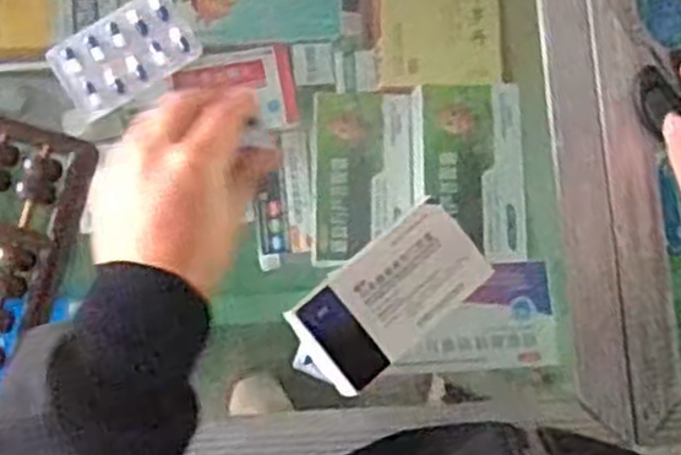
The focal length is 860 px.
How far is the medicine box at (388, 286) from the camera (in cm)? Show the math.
Edge pixels: (295, 369), (461, 227)
Physical span ≈ 13.0 cm
Span in pixels = √((461 − 295)² + (369 − 227)²) = 218 px
Depth = focal length × physical span / span in pixels = 860 × 13.0 / 218 = 51.3 cm
